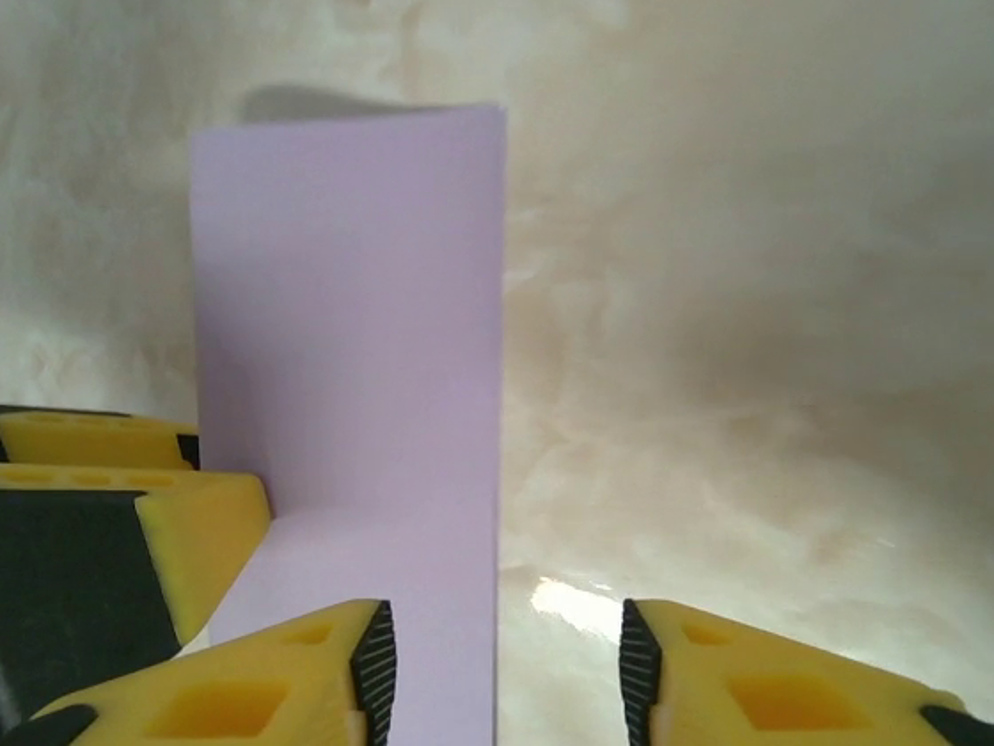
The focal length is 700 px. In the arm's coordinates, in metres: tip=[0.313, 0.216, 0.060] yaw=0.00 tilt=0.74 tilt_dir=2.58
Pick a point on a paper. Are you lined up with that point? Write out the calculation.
Paper: pixel (348, 237)
Going straight down, the gripper lands at: (668, 536)
Error right in the picture ≈ -0.086 m
Error up in the picture ≈ 0.062 m
Picture right, in the arm's axes = (cos(yaw), sin(yaw)) = (cos(0.00), sin(0.00)) = (1.000, 0.000)
Picture up, in the arm's axes = (-sin(yaw), cos(yaw)) = (0.000, 1.000)
Move = error right · picture right + error up · picture up = -0.086 · (1.000, 0.000) + 0.062 · (0.000, 1.000) = (-0.086, 0.062) m
Goal = tip + move = (0.313, 0.216) + (-0.086, 0.062) = (0.227, 0.278) m
Length of the move = √((-0.086)² + 0.062²) = 0.106 m
Lined up (within 0.02 m)? 0.106 ≥ 0.02, so no
